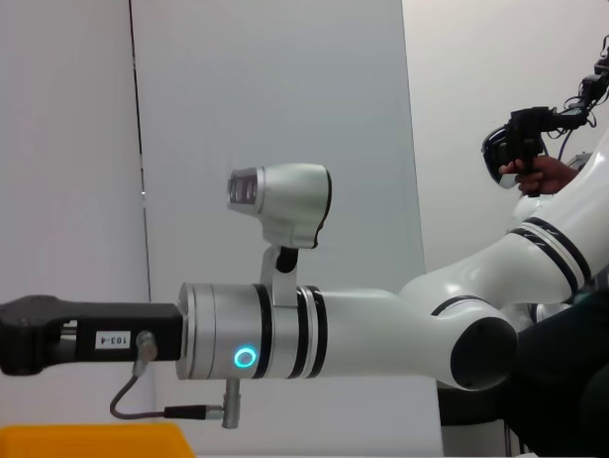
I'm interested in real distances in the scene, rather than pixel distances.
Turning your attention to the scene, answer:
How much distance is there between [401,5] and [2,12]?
486 millimetres

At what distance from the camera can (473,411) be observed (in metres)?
2.32

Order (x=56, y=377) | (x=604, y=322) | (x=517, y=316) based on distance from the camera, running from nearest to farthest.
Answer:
(x=56, y=377) < (x=604, y=322) < (x=517, y=316)

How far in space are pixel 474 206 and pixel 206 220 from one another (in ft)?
6.63

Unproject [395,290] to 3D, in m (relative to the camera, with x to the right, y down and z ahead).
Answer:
(0.119, 0.081, 0.790)

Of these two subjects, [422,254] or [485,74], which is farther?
[485,74]

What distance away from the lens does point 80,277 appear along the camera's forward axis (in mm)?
723

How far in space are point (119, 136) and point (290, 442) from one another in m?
0.48

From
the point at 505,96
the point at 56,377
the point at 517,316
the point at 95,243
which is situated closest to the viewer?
the point at 56,377

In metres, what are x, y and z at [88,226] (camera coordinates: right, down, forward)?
(-0.268, -0.003, 0.748)

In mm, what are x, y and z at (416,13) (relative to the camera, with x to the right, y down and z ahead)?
(479, -925, 2618)

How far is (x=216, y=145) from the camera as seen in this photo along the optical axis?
858 mm

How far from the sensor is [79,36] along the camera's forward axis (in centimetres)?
76.7

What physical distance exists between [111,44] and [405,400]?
62.4 centimetres

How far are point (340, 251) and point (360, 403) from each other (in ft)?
0.66

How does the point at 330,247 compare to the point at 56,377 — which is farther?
the point at 330,247

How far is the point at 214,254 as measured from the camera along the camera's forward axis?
0.85m

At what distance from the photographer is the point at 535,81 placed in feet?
8.25

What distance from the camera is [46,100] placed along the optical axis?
691mm

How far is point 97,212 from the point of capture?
2.524 ft

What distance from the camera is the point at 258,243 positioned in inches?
32.97

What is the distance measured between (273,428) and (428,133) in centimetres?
201.2

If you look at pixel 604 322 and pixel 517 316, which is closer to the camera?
pixel 604 322
